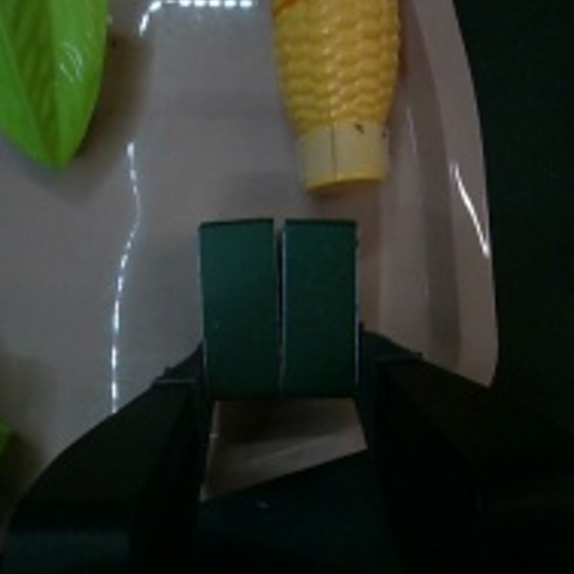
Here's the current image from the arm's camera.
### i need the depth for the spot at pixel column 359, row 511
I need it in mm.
169 millimeters

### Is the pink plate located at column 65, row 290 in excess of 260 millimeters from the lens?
No

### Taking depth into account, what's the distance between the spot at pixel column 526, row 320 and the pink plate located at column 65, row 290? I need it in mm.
165 millimeters

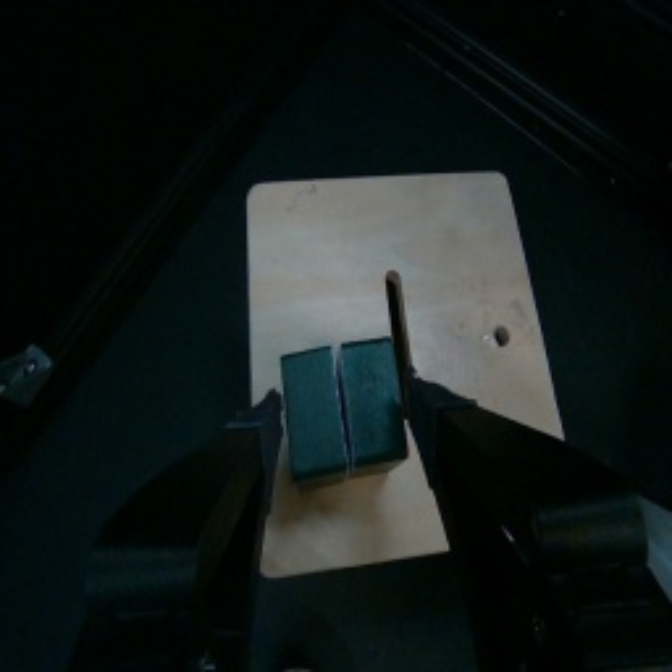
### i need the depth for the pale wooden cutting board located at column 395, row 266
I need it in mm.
216 millimeters

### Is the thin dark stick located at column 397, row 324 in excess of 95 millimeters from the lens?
Yes

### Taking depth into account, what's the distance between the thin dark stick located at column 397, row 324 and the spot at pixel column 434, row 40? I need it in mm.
280 millimeters

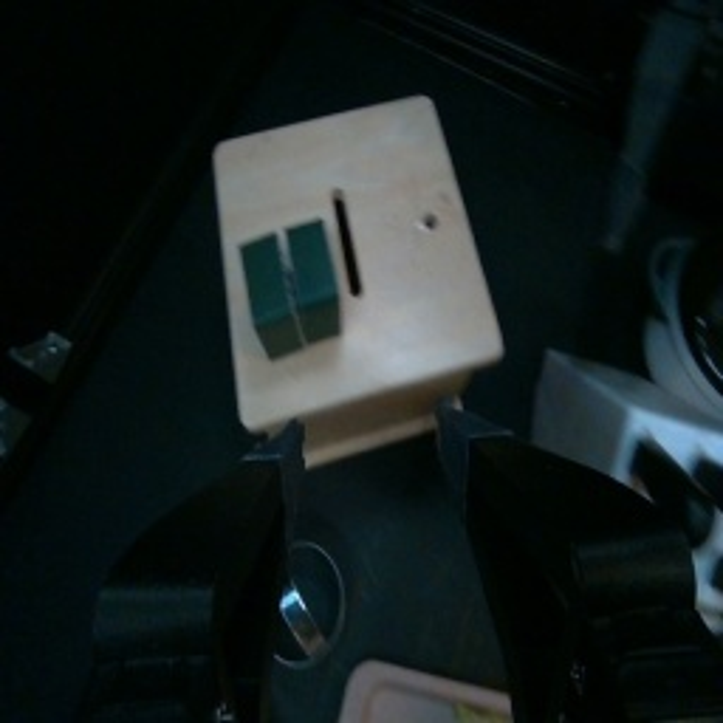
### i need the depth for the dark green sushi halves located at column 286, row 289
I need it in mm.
220 millimeters

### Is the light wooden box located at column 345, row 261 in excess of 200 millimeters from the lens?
Yes

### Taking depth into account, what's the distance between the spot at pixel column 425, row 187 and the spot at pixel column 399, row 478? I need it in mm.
165 millimeters

